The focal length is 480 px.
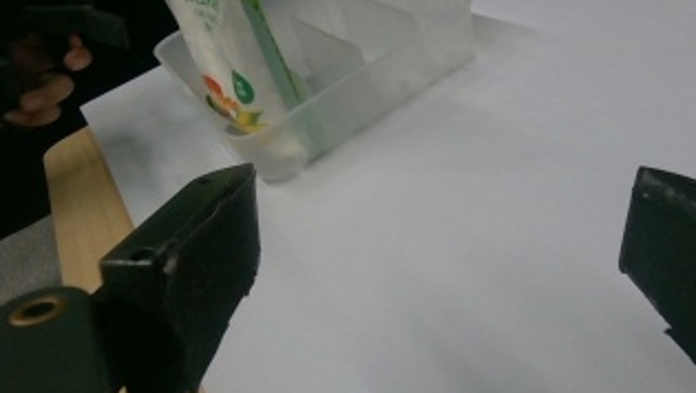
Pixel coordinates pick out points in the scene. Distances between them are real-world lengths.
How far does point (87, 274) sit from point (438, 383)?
11.12 inches

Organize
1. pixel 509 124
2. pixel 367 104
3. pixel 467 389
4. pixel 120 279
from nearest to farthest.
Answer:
pixel 120 279 → pixel 467 389 → pixel 509 124 → pixel 367 104

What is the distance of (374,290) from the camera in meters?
0.27

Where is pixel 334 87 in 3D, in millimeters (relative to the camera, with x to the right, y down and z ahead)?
(-9, -77, 335)

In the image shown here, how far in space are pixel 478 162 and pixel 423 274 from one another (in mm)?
93

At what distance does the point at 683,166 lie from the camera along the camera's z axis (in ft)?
0.83

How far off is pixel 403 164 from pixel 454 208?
0.06 m

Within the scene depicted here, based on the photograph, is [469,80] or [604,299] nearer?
[604,299]

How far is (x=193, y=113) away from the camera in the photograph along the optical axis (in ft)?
1.66

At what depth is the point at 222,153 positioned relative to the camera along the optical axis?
43.0 centimetres

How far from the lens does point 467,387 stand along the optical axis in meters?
0.22

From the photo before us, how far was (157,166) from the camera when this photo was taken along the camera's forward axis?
1.479 feet

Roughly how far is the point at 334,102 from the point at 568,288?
199 millimetres

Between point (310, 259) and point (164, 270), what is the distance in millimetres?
243

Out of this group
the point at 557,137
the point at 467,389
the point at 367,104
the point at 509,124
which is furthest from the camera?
the point at 367,104

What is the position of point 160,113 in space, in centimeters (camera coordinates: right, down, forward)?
(-20.1, -9.0, 53.3)

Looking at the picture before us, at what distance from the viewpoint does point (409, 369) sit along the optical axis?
0.23 m

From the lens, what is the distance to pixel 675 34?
33.7cm

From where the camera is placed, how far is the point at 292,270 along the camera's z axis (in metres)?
0.30

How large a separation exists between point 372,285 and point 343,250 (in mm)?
36

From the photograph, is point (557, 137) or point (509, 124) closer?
point (557, 137)

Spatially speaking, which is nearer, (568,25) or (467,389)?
(467,389)

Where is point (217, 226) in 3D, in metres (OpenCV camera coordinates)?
(-0.020, 0.004, 0.076)
